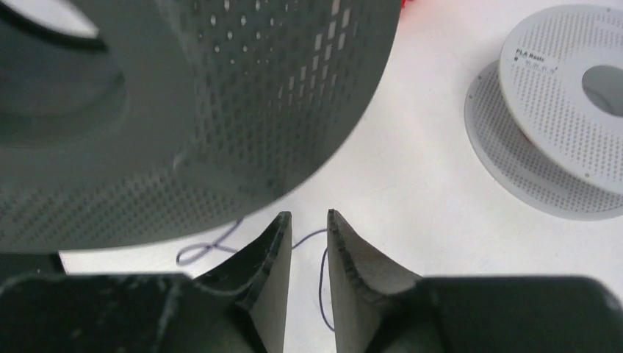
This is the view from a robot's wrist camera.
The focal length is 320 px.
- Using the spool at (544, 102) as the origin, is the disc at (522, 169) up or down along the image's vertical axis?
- down
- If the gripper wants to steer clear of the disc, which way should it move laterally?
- left
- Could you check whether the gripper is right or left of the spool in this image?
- left
